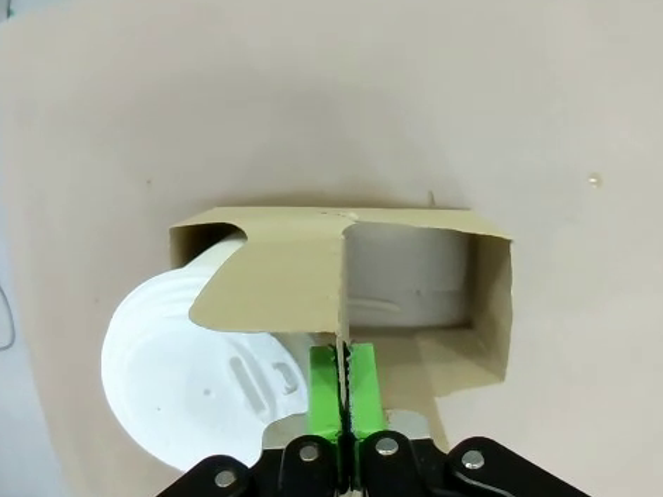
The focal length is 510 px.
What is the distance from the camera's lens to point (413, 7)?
1.055ft

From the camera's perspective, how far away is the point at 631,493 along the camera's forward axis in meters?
0.38

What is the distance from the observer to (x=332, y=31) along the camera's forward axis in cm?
32.6

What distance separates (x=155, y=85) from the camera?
0.33 meters

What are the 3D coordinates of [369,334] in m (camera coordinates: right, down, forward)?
(0.027, 0.061, 0.360)

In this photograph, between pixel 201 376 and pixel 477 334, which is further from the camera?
pixel 477 334

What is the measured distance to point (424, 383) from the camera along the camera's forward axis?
1.060 ft

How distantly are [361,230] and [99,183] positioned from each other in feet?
0.64

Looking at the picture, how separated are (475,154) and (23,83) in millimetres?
346

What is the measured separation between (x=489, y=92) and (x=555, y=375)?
0.22m

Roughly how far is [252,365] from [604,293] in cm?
27.7

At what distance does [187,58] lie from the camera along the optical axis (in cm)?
33.1

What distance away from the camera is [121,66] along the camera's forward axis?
0.33 m

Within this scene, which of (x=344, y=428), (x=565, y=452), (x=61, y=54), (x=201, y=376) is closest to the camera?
(x=344, y=428)

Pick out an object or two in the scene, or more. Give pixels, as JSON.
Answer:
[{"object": "brown cardboard carrier", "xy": [287, 273]}]

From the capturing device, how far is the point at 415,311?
35.6 cm

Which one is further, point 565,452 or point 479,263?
point 565,452

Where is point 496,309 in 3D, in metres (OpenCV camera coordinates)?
(0.106, 0.039, 0.317)
